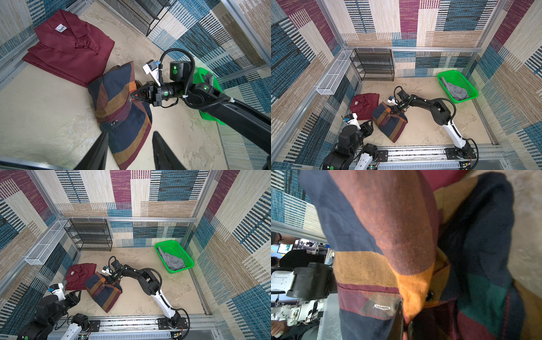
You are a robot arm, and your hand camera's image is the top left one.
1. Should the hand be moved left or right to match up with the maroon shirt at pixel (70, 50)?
left
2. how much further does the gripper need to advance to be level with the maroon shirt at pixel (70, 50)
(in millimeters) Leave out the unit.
291
